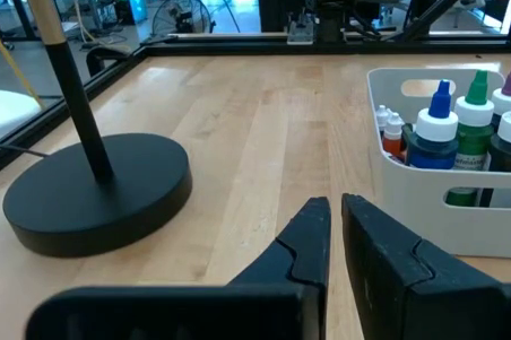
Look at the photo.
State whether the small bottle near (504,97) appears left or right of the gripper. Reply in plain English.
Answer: Easy: right.
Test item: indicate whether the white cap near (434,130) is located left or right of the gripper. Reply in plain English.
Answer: I'm going with right.
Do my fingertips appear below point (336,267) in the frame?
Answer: No.
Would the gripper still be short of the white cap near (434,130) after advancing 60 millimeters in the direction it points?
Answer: Yes.
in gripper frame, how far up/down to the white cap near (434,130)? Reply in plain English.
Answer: Shift 23 millimeters down.
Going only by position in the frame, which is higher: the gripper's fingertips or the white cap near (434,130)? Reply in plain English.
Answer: The white cap near (434,130) is higher in the frame.
